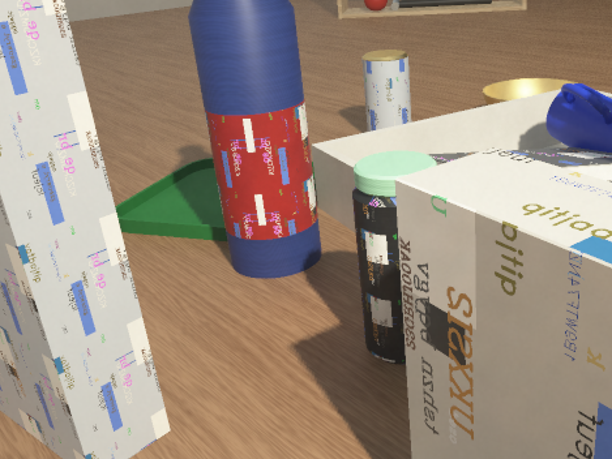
Q1. The bottle @ [255, 110] further away than pixel [393, 185]? True or false?
A1. true

Q2. I'd like the distance from the camera to pixel [73, 346]. (in centimeters) Leave out the unit.
A2. 40.6

Q3. What distance separates the bottle @ [255, 110] from pixel [600, 197]? (in centimeters) Leave out the unit.
A3. 38.2

